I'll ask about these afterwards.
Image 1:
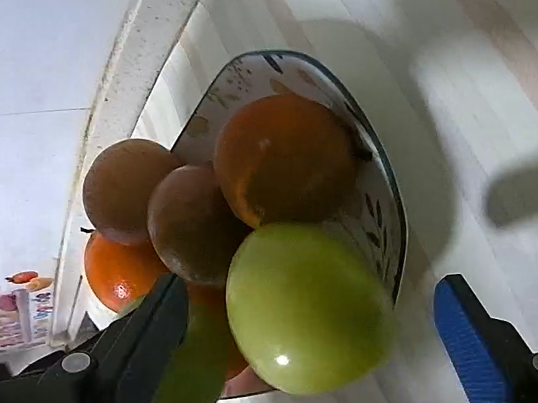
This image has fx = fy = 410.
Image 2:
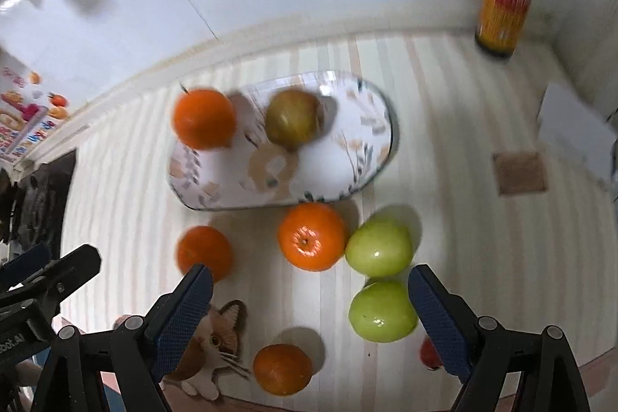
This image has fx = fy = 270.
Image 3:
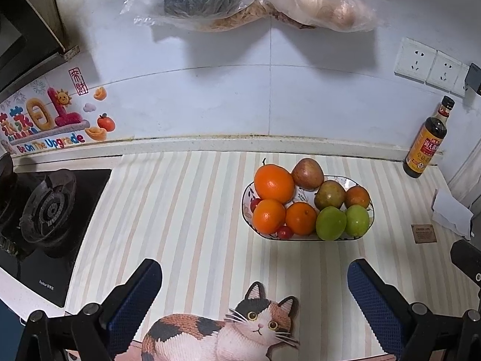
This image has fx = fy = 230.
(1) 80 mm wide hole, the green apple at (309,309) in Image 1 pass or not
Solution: yes
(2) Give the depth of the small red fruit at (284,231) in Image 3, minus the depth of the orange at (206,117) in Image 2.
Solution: 129 mm
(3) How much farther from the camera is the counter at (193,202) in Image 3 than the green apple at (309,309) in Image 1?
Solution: 381 mm
